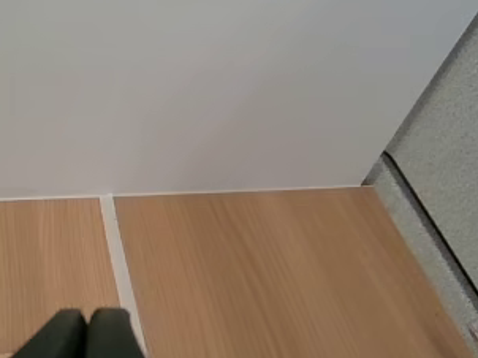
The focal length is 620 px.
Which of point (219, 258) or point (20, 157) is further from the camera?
point (219, 258)

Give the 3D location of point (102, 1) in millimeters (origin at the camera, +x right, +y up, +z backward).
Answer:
(-86, 112, -377)

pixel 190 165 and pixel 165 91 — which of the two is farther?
pixel 190 165

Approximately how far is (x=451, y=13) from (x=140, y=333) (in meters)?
0.333

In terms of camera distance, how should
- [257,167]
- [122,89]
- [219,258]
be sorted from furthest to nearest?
1. [257,167]
2. [219,258]
3. [122,89]

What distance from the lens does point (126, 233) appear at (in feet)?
1.668

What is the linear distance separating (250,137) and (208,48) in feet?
0.368

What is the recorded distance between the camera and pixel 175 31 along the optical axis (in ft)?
1.356

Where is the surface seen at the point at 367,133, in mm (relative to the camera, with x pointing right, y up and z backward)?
(114, 41, -571)

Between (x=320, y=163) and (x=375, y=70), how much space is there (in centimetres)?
11.3

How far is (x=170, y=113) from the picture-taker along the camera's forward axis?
47.5 cm

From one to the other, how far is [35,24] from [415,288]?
15.21 inches

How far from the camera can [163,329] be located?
456 millimetres

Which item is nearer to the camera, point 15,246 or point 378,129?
point 15,246

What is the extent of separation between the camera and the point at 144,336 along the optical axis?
0.448m

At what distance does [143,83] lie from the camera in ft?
1.453

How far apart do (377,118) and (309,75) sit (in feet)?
0.325

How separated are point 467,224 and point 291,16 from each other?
230mm

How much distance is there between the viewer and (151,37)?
412 millimetres

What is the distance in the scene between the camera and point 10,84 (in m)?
0.406

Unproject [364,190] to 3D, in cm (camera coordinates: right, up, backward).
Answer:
(12.3, -1.2, -63.1)

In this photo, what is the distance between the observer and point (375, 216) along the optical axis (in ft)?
2.000

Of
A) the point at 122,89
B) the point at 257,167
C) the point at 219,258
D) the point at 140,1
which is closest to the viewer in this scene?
the point at 140,1
